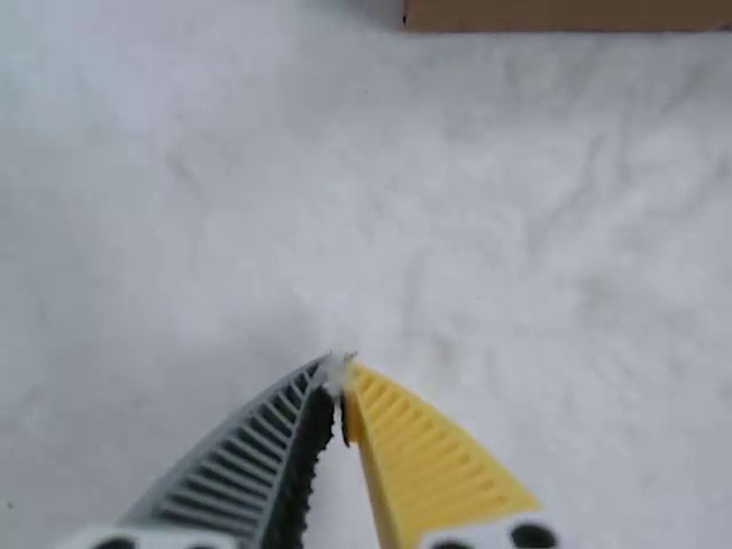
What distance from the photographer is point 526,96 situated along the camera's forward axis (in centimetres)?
14.9

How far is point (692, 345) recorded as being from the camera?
0.138 meters

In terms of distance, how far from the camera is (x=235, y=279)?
0.145 meters

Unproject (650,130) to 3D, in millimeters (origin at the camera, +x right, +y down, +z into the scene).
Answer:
(79, -41, 146)

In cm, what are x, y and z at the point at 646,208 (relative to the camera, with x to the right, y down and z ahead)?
(7.7, -1.9, 14.3)

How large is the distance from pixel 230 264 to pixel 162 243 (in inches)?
0.81

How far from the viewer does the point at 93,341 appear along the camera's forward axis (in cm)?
14.4

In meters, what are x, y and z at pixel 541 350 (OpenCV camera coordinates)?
(0.047, 0.020, 0.139)

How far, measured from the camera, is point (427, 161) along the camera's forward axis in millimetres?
147

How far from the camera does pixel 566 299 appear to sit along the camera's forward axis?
141 mm

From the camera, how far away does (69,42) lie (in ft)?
0.518

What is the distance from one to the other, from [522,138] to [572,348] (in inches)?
2.36

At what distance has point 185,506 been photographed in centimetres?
8.5

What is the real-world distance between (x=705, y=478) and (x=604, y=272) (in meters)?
0.058

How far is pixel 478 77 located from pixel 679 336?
9.1 cm

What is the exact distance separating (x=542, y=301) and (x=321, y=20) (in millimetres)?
104

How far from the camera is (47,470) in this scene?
14.0 centimetres
